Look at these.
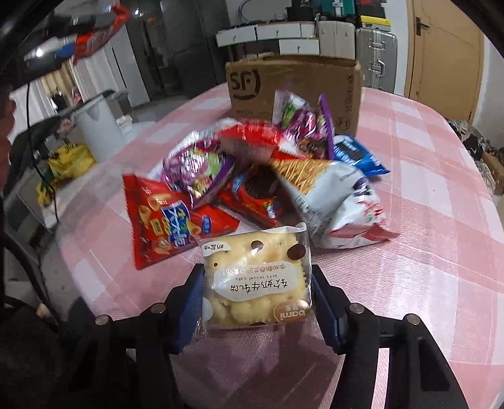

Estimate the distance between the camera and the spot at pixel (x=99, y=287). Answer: It's 16.3 cm away.
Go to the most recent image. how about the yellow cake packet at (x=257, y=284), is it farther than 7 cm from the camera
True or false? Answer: True
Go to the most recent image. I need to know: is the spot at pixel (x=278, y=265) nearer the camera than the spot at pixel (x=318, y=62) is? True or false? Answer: True
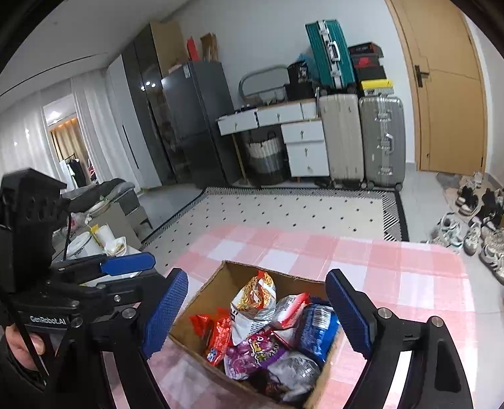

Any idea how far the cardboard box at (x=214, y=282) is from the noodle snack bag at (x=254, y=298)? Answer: Approximately 9.2 cm.
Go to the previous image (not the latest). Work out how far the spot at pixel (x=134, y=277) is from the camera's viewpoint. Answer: 16.7 cm, roughly.
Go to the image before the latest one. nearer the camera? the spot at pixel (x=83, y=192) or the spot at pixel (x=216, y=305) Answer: The nearer one is the spot at pixel (x=216, y=305).
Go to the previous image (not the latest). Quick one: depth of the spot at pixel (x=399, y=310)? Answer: Maybe 11.1 cm.
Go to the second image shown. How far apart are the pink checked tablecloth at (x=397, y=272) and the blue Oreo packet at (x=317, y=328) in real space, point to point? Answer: Estimated: 26.2 cm.
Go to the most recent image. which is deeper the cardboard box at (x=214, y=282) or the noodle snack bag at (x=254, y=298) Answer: The cardboard box is farther.
